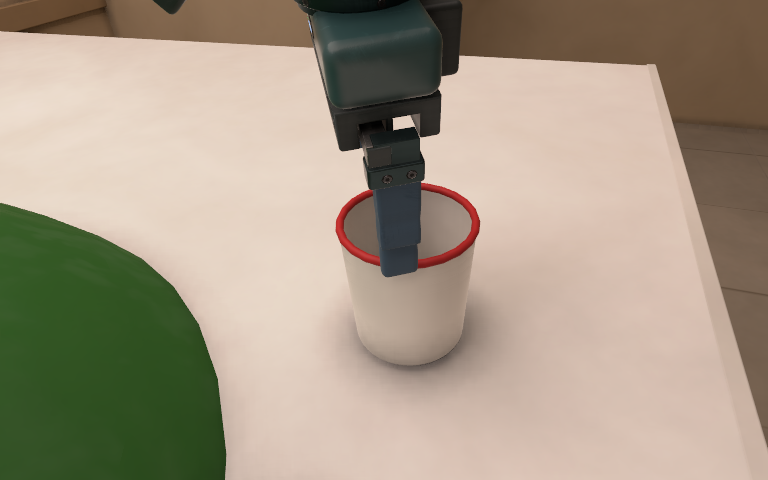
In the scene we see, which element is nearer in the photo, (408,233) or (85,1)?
(408,233)

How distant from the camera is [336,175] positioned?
621 millimetres

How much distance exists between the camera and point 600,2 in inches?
88.31

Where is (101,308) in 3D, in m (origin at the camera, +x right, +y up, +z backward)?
(-0.202, -0.049, -0.337)

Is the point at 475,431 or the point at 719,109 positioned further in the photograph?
the point at 719,109

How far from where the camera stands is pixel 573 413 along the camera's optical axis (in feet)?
1.092

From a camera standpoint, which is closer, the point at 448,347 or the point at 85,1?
the point at 448,347

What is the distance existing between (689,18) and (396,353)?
2532 millimetres

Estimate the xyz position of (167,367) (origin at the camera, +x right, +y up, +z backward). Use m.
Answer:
(-0.154, -0.091, -0.335)

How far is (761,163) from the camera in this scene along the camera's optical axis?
2.069m

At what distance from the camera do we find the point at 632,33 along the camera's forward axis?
227.3cm

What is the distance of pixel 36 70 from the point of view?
1.077m

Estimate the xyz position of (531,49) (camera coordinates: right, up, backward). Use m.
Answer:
(0.772, 0.997, -2.466)

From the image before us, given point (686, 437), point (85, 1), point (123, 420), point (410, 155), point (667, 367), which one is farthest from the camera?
point (85, 1)

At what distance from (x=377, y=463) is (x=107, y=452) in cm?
15.9

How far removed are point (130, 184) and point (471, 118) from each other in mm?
505

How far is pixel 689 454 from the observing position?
0.306 meters

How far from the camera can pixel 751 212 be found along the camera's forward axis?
178.6 cm

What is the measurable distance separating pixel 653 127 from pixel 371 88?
649 millimetres

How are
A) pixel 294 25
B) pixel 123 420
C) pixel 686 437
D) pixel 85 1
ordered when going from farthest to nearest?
pixel 85 1 > pixel 294 25 > pixel 686 437 > pixel 123 420

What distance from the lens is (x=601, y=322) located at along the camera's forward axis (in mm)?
398

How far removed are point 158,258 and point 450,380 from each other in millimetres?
332

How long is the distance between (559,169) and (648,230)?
0.480 ft
